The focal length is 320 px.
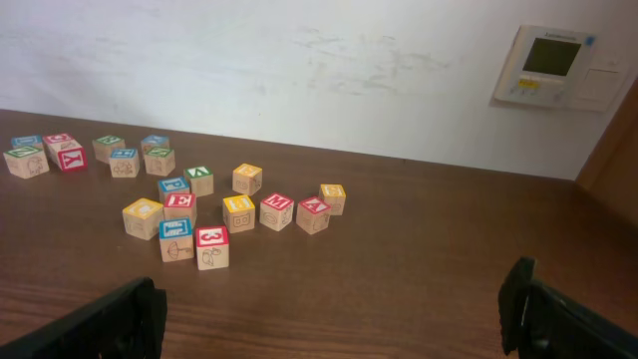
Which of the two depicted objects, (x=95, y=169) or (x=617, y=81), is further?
(x=617, y=81)

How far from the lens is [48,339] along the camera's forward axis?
5.9 cm

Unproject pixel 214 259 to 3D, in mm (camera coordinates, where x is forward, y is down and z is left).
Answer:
(324, 82, 102)

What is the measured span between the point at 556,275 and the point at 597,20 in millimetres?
430

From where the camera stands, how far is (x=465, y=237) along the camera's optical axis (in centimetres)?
43.9

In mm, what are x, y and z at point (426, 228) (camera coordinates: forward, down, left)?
(445, 69, -152)

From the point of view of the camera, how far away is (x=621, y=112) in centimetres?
59.1

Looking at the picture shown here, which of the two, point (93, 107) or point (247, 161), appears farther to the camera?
point (93, 107)

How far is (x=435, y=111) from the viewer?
0.598 meters

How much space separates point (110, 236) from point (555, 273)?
52.6 cm

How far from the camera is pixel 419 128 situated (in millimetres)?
615

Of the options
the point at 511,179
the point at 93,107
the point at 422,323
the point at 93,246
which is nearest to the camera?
the point at 422,323

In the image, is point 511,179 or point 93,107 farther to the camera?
point 511,179

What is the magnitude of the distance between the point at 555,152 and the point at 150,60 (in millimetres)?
784

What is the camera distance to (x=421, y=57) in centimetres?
55.1

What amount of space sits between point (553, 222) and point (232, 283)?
0.501m

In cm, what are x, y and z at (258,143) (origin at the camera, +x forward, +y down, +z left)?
(61.9, -6.8, 11.0)

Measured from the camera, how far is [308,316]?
294mm

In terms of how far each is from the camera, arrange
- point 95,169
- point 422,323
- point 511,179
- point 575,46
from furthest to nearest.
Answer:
1. point 511,179
2. point 575,46
3. point 95,169
4. point 422,323

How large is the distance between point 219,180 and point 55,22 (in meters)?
0.387

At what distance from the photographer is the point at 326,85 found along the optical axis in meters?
0.575

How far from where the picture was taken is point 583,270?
412mm

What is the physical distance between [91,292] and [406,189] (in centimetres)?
43.9
